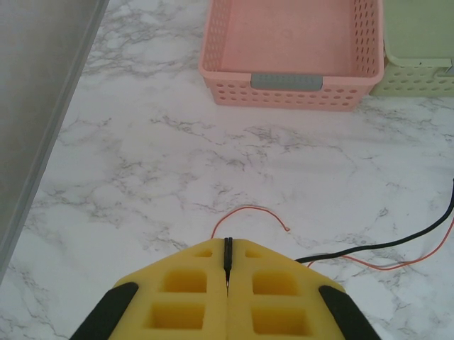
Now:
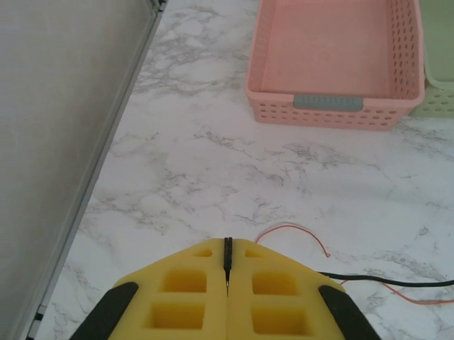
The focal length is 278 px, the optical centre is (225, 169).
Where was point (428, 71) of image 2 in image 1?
[387, 48]
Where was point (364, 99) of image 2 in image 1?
[324, 77]
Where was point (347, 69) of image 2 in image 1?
[309, 47]
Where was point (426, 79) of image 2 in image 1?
[386, 56]
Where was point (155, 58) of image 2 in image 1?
[107, 36]
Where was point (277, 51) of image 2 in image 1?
[238, 28]
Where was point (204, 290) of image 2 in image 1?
on the gripper
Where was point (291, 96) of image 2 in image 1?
[249, 75]
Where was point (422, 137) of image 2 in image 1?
[383, 117]
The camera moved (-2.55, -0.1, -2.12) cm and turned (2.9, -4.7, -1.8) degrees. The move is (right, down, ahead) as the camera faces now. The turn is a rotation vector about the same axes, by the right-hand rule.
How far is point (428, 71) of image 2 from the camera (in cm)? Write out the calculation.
Same point in image 1: (387, 48)
Lens distortion: small
Corrected for the turn = (387, 48) rotated by (-2.9, 4.7, 1.8) degrees = (419, 64)
Parallax in x = 419 - 428 = -9 px, too small to triangulate
Depth: about 32.4 cm
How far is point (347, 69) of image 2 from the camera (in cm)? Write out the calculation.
Same point in image 1: (309, 47)
Lens distortion: small
Corrected for the turn = (309, 47) rotated by (-2.9, 4.7, 1.8) degrees = (336, 63)
Parallax in x = 336 - 347 = -11 px
Pixels from centre = 336 - 225 = 111 px
Depth = (focal length * move right - pixels from centre * move ahead) / parallax = (278 * (-2.55) - 111 * (-2.12)) / (-11) = (-708.9 - (-235.32)) / (-11) = -473.58 / (-11) = 43.1 cm
